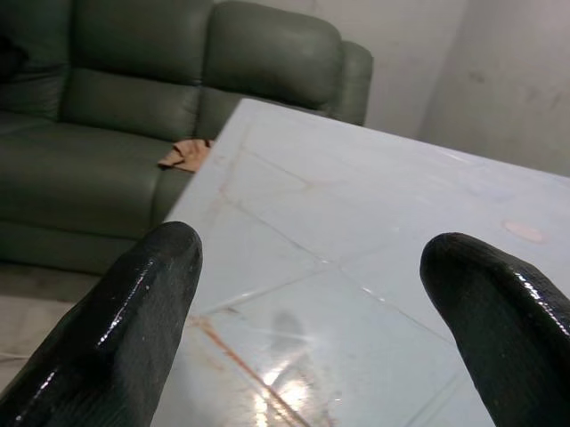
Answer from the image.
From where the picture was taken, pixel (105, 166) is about 91 centimeters away.
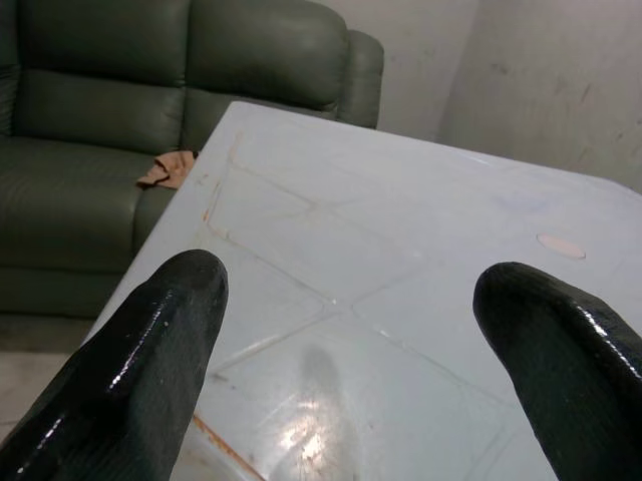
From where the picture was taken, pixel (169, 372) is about 7 centimeters away.
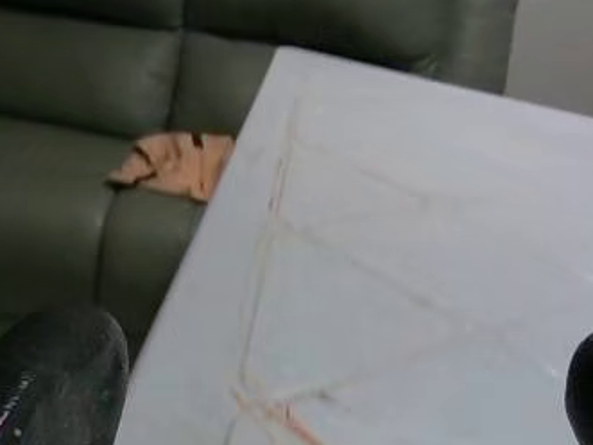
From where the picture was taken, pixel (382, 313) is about 30 centimeters away.
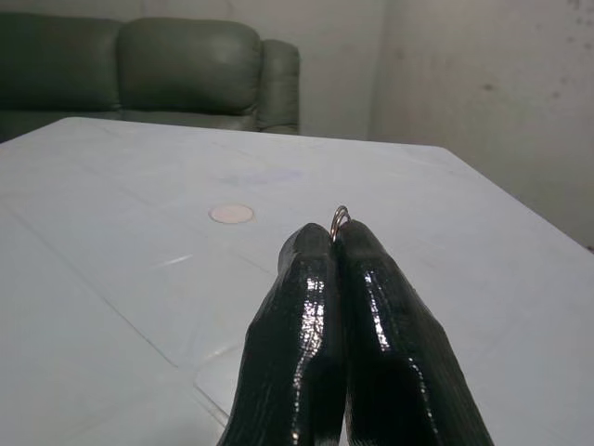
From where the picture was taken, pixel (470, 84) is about 85 centimeters away.
